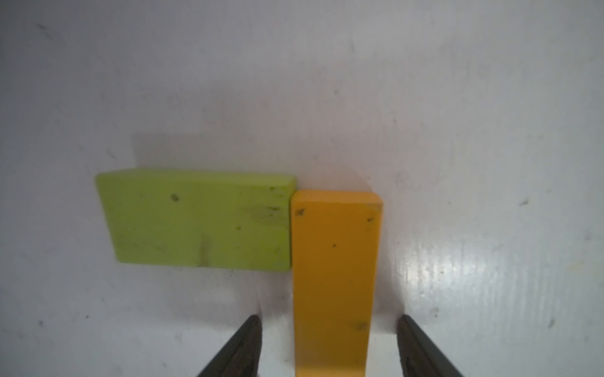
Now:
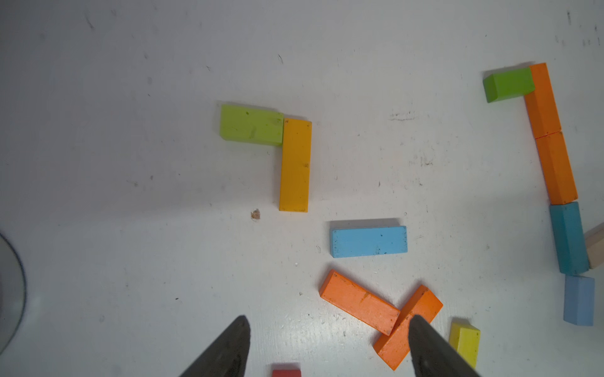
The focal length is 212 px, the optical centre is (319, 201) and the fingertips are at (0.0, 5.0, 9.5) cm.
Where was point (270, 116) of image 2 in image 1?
[246, 200]
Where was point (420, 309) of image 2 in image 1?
out of view
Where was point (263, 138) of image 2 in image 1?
[234, 262]
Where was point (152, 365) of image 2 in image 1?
out of view
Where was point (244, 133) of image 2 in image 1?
[182, 256]
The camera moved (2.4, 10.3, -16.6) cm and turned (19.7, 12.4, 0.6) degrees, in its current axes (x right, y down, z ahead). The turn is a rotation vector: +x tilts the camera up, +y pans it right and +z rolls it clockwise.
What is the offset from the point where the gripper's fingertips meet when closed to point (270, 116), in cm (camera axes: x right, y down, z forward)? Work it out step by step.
Same point in image 1: (246, 200)
Lens distortion: small
Without the rotation = (246, 200) rotated by (-19.7, -12.4, -0.6) degrees = (183, 282)
Disparity in y = 282 - 116 = 166 px
Pixels from centre = 282 - 201 = 81 px
Depth = (focal length * move down - pixels from centre * move ahead) / disparity = (212 * 10.3 - 81 * (-16.6)) / 166 = (2183.6 - (-1344.6)) / 166 = 3528.2 / 166 = 21.3 cm
Right of the camera ≈ -4.9 cm
Down from the camera ≈ -8.1 cm
Offset = (right, down, depth) - fingertips = (-4.9, -8.1, 21.3) - (0.0, 5.0, 9.5) = (-4.9, -13.1, 11.8) cm
Would the fingertips close on that exact spot? no
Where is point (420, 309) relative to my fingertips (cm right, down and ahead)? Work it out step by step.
Same point in image 1: out of view, so can't triangulate
Depth by eye ≈ 24.1 cm
Right of the camera ≈ 11.4 cm
Down from the camera ≈ 11.5 cm
Offset = (right, down, depth) - fingertips = (11.4, 11.5, 24.1) - (0.0, 5.0, 9.5) = (11.4, 6.5, 14.6) cm
Would the fingertips close on that exact spot? no
